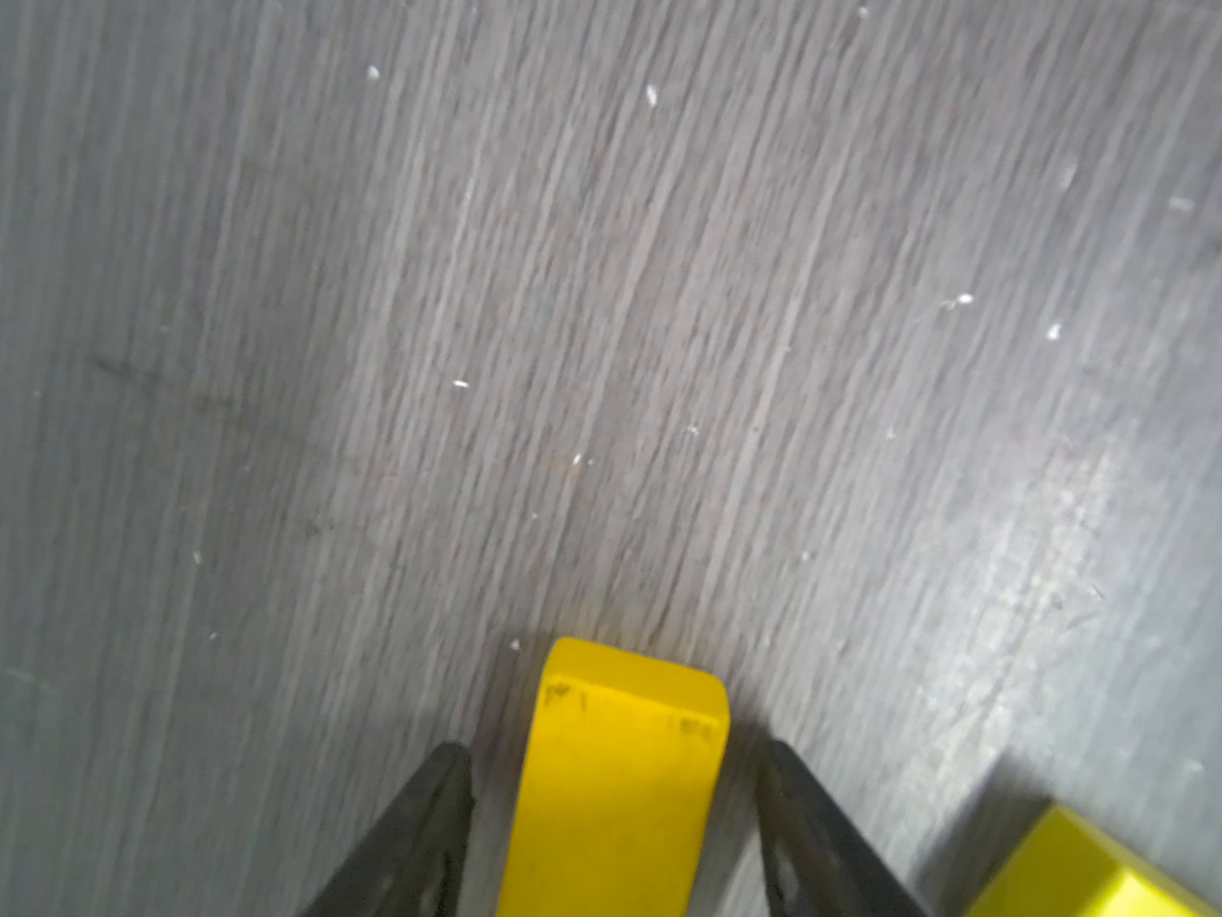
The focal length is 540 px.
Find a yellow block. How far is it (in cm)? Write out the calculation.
Location: (626, 742)
Opposite edges: (517, 803), (701, 844)
Size in pixels = √((701 − 517)² + (844 − 803)²) = 189 px
True size ≈ 2.7 cm
Depth = focal length × true size / size in pixels = 540 × 2.7 / 189 = 7.7 cm
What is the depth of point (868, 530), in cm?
8.6
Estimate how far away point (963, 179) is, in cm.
8.1
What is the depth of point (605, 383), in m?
0.089
